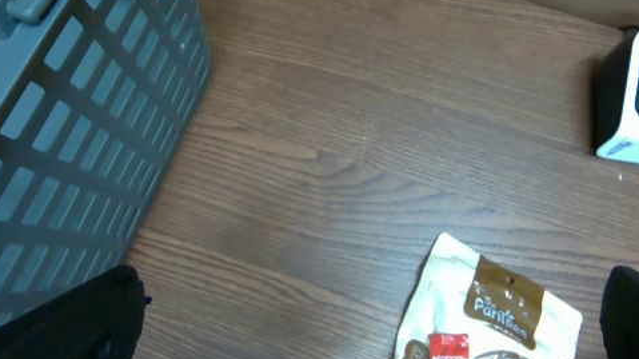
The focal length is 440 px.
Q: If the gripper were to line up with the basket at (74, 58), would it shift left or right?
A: left
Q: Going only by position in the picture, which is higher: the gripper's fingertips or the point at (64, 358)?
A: the gripper's fingertips
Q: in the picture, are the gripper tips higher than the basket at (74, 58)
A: no
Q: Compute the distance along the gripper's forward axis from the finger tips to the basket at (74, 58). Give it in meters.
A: 0.137
